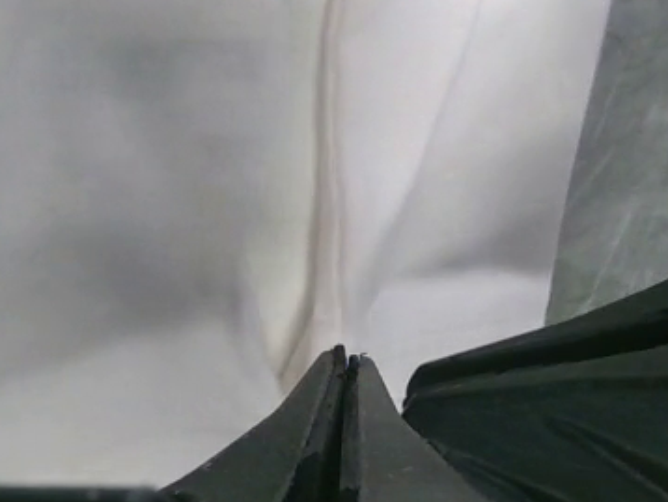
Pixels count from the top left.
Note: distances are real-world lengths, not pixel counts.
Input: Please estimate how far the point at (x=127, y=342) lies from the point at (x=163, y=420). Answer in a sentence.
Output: A string stretched from the point at (x=127, y=342) to the point at (x=163, y=420) would measure 2.9 cm.
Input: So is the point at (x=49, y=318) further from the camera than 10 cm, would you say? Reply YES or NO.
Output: YES
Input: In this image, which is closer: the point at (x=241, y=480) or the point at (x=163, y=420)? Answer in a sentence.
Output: Between the point at (x=241, y=480) and the point at (x=163, y=420), the lens is nearest to the point at (x=241, y=480).
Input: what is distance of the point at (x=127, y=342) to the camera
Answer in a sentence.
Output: The point at (x=127, y=342) has a depth from the camera of 19.3 cm.
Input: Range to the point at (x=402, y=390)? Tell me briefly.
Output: The scene depth at the point at (x=402, y=390) is 25.3 cm.
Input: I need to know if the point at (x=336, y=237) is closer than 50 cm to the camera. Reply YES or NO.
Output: YES
